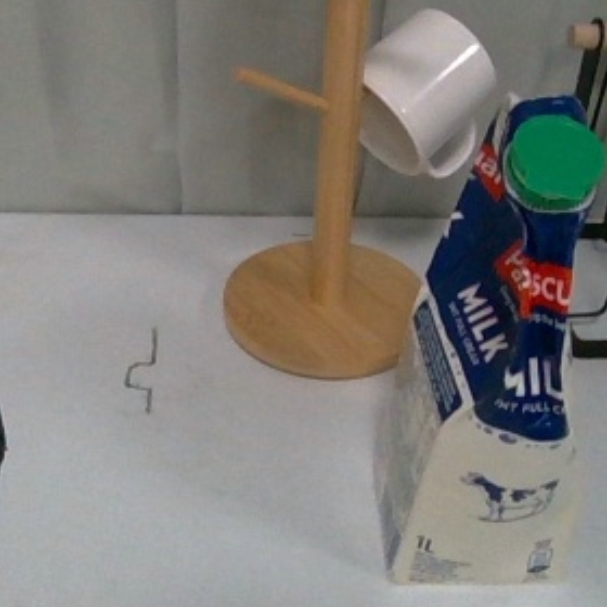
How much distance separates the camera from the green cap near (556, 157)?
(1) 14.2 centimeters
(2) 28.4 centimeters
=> (2)
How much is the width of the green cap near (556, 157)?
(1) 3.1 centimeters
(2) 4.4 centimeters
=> (1)
